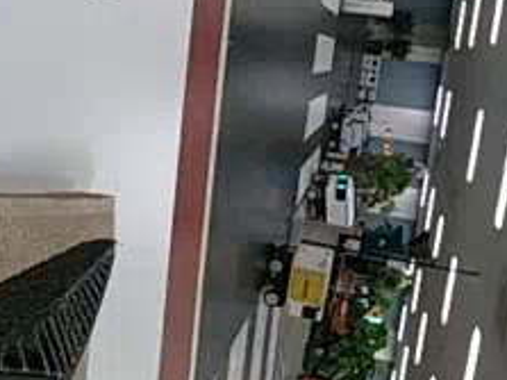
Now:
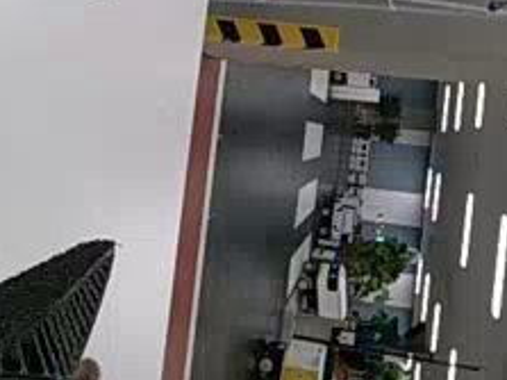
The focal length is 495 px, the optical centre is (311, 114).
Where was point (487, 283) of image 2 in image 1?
[492, 197]
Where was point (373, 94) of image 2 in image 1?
[386, 8]
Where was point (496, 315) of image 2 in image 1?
[499, 226]
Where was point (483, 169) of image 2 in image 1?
[494, 86]
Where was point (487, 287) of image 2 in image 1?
[492, 201]
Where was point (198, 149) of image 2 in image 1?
[207, 54]
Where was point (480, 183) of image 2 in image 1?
[491, 100]
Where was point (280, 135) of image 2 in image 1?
[290, 45]
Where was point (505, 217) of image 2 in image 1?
out of view
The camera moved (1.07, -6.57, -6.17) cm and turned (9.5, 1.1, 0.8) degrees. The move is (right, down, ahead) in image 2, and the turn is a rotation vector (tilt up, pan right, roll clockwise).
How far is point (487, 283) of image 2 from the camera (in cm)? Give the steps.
Same point in image 1: (492, 197)
Lens distortion: small
Corrected for the turn = (492, 197) rotated by (-9.5, -1.1, -0.8) degrees = (490, 281)
Shift in x = 490 − 487 = 3 px, too small to triangulate
Estimated depth ≈ 662.4 cm
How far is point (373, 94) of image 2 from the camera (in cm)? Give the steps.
Same point in image 1: (386, 8)
Lens distortion: small
Corrected for the turn = (386, 8) rotated by (-9.5, -1.1, -0.8) degrees = (374, 91)
Shift in y = 91 − 94 = -3 px, too small to triangulate
Estimated depth ≈ 914.7 cm
